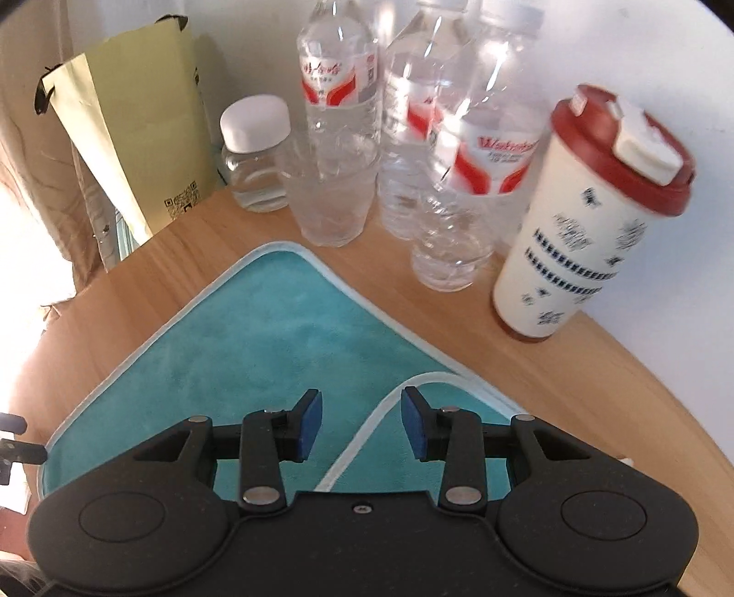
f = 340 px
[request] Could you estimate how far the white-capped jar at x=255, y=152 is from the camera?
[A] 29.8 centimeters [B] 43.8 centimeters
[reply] [A]
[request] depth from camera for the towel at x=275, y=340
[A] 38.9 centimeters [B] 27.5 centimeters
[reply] [B]
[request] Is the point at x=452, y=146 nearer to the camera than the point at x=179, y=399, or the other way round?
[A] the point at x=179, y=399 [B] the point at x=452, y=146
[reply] [B]
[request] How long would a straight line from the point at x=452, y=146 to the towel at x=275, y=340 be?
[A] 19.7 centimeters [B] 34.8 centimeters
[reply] [A]
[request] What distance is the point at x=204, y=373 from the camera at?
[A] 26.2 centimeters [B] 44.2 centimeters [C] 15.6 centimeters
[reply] [A]
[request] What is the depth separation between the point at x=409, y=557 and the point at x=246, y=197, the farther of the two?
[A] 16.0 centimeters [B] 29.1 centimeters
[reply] [B]
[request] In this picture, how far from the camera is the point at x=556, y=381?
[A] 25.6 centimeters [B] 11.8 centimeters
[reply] [A]
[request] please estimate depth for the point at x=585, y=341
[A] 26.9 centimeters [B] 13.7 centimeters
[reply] [A]
